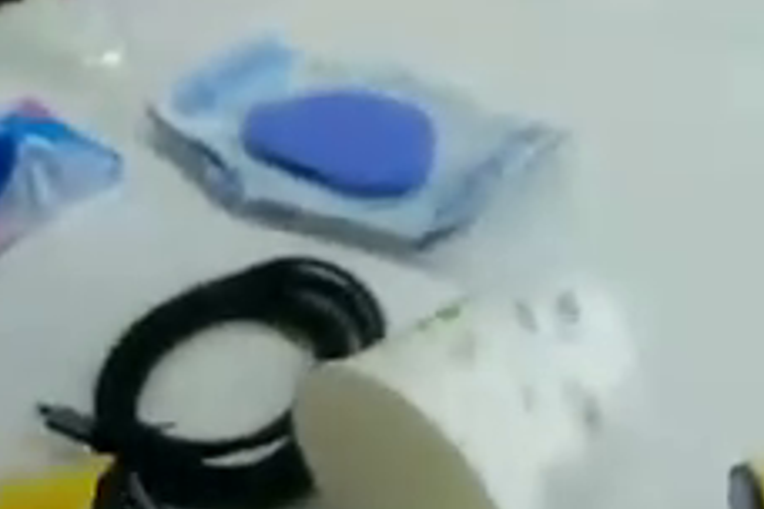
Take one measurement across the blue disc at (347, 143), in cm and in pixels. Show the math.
True span ≈ 9.8 cm
Endpoints: (246, 143), (433, 143)
Span in the image = 433 - 246 = 187 px
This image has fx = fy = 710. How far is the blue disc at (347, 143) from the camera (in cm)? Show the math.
Depth = focal length * true span / span in the image = 710 * 9.8 / 187 = 37.2 cm
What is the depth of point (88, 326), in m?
0.263
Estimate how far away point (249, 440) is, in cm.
19.9
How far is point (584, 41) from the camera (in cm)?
48.3
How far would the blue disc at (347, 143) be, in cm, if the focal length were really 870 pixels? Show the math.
Depth = focal length * true span / span in the image = 870 * 9.8 / 187 = 45.6 cm
